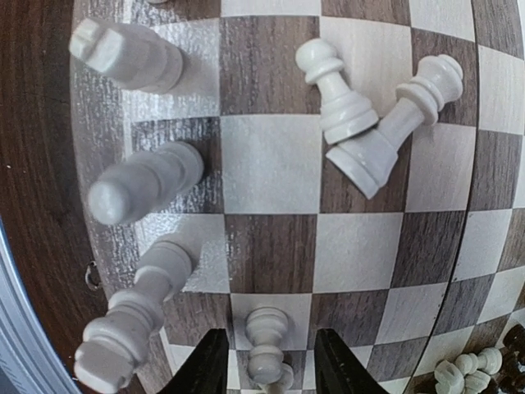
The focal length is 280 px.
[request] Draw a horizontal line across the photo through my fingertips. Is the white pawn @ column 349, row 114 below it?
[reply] No.
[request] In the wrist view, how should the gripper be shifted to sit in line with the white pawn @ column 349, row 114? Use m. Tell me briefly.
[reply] Jog 0.019 m to the right and 0.079 m up.
